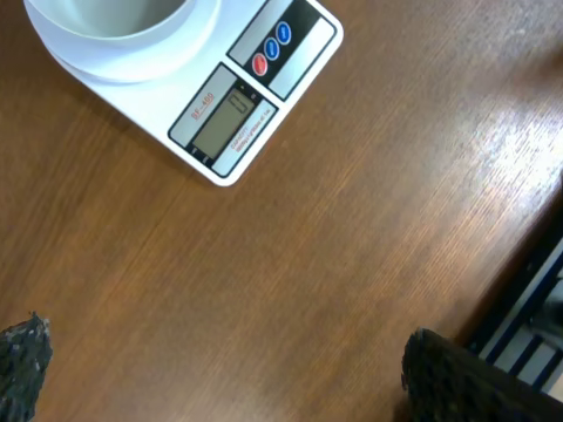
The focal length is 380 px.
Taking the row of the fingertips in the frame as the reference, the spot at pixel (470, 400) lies below it.
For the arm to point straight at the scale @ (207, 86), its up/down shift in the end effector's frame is 32 millimetres up.
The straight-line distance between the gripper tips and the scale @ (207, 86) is 224 millimetres.
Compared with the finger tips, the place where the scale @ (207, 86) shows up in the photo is higher.
